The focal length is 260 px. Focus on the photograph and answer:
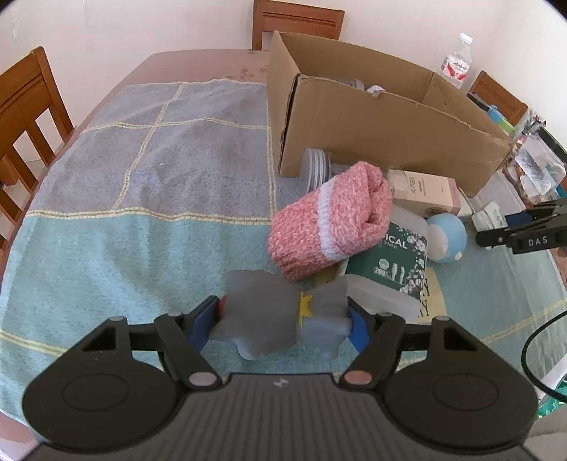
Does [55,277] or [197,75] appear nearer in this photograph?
[55,277]

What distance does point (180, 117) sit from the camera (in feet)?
0.970

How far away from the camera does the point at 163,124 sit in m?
0.285

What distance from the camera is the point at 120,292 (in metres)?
0.159

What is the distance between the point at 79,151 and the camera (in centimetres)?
23.6

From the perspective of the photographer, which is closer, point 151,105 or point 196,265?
point 196,265

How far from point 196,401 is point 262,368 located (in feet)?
0.360

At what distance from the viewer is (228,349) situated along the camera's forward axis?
153 millimetres

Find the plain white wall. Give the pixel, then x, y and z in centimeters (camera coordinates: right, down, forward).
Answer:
(177, 25), at (-43.8, -90.8, 78.5)

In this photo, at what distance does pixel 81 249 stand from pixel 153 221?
70 millimetres

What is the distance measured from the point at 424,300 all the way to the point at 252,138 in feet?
0.798

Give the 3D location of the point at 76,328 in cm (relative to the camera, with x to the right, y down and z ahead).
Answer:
(-14.6, 6.4, 13.8)

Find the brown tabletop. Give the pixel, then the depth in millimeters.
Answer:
[198, 66], 432 millimeters

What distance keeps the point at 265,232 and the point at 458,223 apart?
0.171 metres

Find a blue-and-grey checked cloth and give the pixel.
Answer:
[142, 198]

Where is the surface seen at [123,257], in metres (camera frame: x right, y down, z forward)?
(-0.119, 0.015, 0.175)

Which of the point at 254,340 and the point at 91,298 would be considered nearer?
the point at 254,340

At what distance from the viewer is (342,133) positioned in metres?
0.212

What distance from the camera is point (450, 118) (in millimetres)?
191

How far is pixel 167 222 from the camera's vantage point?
0.660ft
